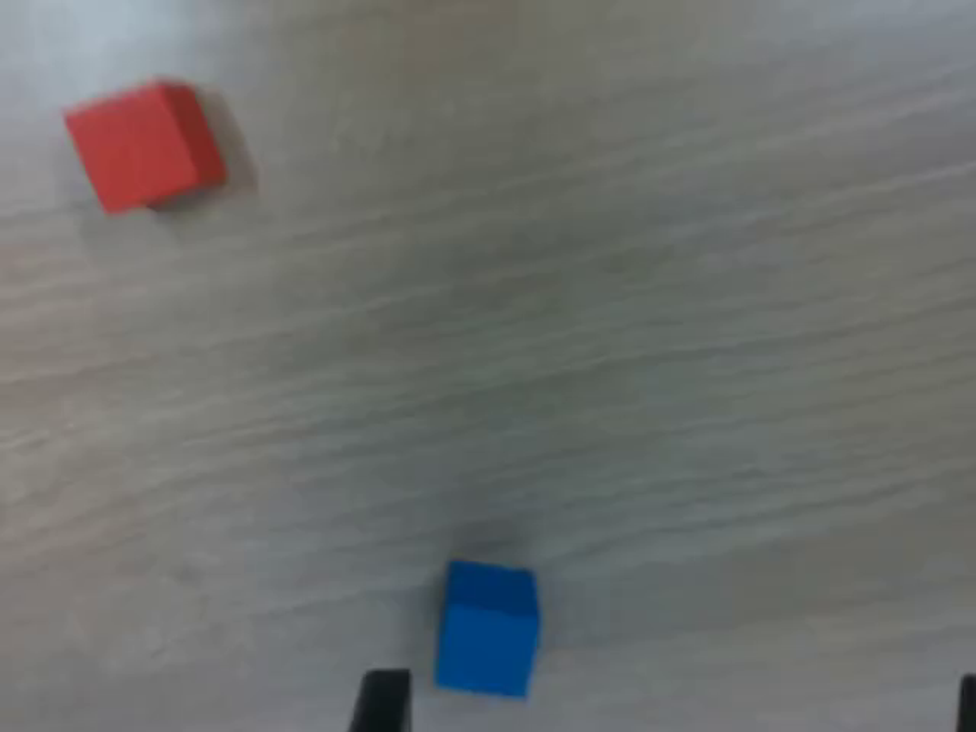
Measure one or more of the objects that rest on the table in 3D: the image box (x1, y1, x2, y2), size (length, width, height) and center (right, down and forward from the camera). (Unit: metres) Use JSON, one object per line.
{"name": "red cube", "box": [66, 81, 226, 212], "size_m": [0.027, 0.025, 0.026], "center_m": [-0.082, -0.054, 0.233]}
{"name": "blue cube", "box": [436, 561, 540, 697], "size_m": [0.026, 0.025, 0.029], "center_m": [0.000, 0.072, 0.261]}

